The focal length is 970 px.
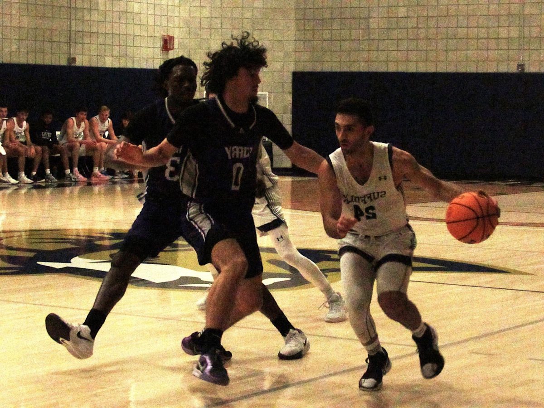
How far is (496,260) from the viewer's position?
8.83m

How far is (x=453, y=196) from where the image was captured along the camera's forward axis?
15.6ft

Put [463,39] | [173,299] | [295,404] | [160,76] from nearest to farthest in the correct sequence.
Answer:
[295,404] < [160,76] < [173,299] < [463,39]

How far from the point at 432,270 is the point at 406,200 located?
6635 mm

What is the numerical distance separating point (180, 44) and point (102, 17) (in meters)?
2.04

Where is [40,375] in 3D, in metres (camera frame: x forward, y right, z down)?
(4.72, -1.12, 0.83)

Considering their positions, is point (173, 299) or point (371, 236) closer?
point (371, 236)

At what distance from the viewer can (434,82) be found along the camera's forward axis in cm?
1927

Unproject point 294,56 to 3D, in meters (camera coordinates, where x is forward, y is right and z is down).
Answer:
(20.61, 0.48, -3.12)

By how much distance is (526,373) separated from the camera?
4781 mm

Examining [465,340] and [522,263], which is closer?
[465,340]

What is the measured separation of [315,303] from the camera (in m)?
6.77

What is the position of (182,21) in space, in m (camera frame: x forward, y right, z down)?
(20.09, -1.84, -3.76)

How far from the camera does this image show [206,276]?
7.84 m

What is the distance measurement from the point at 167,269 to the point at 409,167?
3825 mm

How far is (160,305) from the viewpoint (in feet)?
21.6

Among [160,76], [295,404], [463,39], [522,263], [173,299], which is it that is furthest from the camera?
[463,39]

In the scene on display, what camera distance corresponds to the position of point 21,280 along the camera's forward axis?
7.48 m

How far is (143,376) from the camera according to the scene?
15.5 ft

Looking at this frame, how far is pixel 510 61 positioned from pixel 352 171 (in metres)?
14.6

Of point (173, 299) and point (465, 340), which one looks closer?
point (465, 340)

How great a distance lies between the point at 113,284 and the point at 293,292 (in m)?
2.40

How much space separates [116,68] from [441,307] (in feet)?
43.7
